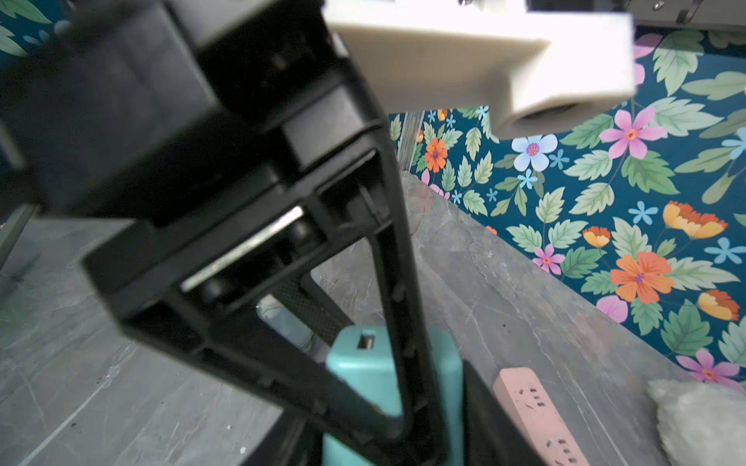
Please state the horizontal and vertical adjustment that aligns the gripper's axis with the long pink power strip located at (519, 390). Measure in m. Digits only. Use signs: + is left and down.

[-0.139, 0.178]

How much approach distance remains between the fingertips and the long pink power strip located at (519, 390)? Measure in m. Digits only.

0.112

